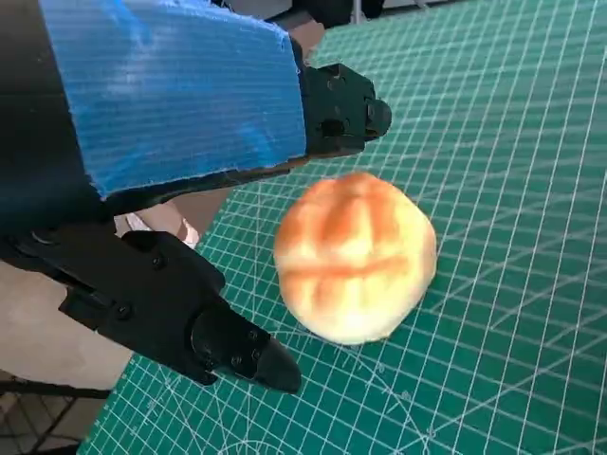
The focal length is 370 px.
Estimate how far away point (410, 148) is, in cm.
22.6
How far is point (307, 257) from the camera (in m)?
0.16
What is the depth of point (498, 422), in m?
0.14
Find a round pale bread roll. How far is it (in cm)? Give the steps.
Pixel: (355, 256)
Opposite edges: (297, 319), (406, 195)
Span in the image = √((406 - 297)² + (319 - 195)²) = 165 px
True span ≈ 7.4 cm
Depth = focal length × true span / span in the image = 370 × 7.4 / 165 = 16.6 cm
